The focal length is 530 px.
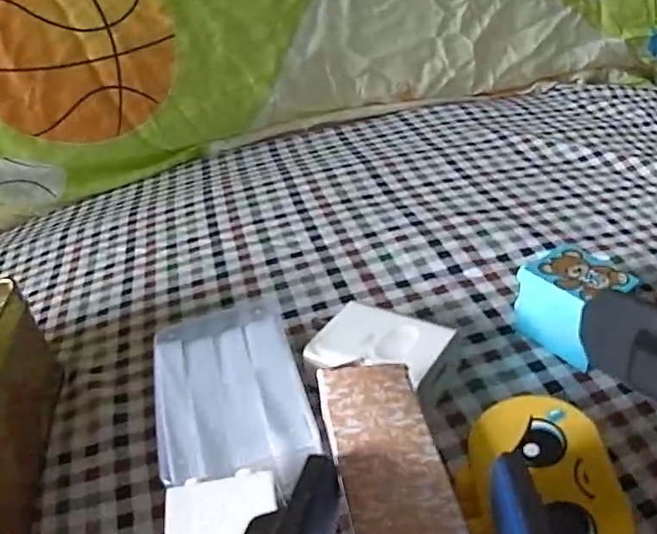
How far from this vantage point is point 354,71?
41.6cm

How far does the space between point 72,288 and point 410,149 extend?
0.252m

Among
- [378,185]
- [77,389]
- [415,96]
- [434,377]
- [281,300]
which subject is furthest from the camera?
[415,96]

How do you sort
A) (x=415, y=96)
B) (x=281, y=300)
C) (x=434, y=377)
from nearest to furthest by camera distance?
(x=434, y=377) < (x=281, y=300) < (x=415, y=96)

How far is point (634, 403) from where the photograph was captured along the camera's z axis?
0.546 feet

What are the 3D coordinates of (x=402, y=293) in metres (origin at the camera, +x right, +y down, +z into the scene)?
(0.034, 0.012, 0.243)

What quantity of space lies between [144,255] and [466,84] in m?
0.318

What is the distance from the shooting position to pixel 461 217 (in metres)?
0.290

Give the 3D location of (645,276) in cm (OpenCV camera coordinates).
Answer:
(15.8, 0.1, 22.9)

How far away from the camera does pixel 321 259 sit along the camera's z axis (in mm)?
277

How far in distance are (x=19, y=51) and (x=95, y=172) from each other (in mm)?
121

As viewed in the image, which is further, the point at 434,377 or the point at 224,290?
the point at 224,290

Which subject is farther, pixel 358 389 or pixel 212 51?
pixel 212 51

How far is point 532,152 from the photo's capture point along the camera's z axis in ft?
1.195

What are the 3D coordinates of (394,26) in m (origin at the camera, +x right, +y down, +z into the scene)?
(0.048, -0.202, 0.404)

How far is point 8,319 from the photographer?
0.617ft

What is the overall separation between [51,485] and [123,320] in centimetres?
10.0

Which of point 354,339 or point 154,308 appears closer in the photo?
point 354,339

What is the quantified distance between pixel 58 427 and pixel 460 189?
26.6cm

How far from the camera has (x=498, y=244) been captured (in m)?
0.265

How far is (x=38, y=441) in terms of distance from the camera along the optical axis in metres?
0.185

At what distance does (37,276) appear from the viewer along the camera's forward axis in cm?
31.7

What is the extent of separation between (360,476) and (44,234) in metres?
0.337
